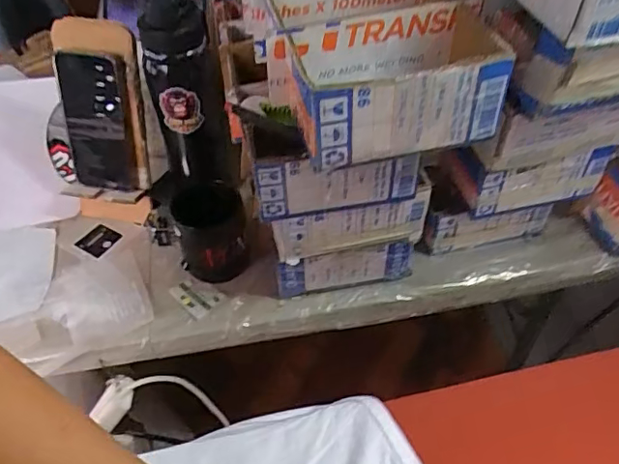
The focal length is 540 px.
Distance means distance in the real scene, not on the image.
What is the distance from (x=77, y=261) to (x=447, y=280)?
1.535 feet

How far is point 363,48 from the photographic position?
44.6 cm

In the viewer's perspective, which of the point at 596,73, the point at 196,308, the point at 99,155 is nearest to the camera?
the point at 596,73

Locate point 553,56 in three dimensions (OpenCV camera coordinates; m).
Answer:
(0.195, -0.140, 0.429)

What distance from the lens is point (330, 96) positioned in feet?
1.186

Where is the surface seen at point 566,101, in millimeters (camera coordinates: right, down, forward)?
(218, -111, 457)

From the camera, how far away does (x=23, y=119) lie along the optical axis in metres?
0.799

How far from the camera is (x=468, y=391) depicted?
16.01 inches

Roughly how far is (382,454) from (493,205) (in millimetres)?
324

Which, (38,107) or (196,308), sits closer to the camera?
(196,308)

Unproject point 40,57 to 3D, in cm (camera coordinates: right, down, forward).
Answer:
(-47.9, -31.0, 95.7)

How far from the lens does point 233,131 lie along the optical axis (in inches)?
21.71

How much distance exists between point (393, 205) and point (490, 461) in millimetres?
242

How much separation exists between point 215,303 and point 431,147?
0.329m

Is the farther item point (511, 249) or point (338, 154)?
point (511, 249)

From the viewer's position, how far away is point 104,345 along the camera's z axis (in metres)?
0.598

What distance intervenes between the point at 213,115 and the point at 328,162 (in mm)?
323

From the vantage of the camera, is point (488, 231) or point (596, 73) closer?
point (596, 73)

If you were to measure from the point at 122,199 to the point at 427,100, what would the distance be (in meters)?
0.447

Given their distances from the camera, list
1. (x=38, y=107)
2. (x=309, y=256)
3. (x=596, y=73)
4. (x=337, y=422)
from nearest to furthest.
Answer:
(x=337, y=422) < (x=596, y=73) < (x=309, y=256) < (x=38, y=107)

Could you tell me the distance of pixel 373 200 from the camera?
50.5 centimetres

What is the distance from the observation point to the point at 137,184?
0.699 m

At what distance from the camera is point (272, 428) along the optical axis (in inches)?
15.61
